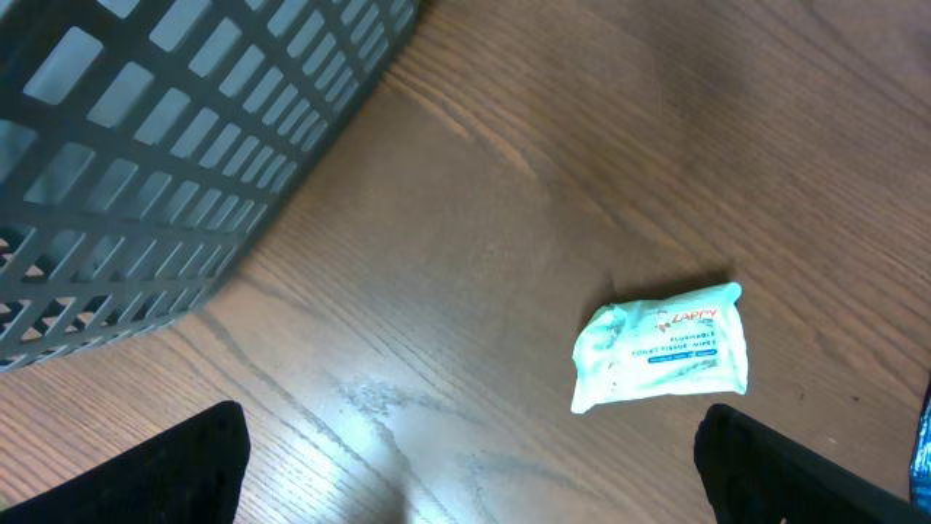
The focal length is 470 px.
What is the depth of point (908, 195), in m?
0.358
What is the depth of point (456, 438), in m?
0.366
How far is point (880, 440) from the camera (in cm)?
35.0
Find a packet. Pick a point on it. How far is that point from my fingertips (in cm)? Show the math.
Where the fingertips would meet: at (463, 430), depth ≈ 9.5 cm
Packet: at (658, 347), depth ≈ 33.8 cm
Ahead = object depth - fingertip depth = 33.8 - 9.5 = 24.3 cm
Right of the fingertips ≈ 13.7 cm
Down from the fingertips ≈ 2.7 cm
Straight-line distance = sqrt(ahead^2 + right^2 + down^2) = sqrt(24.3^2 + 13.7^2 + 2.7^2) = 28.0 cm
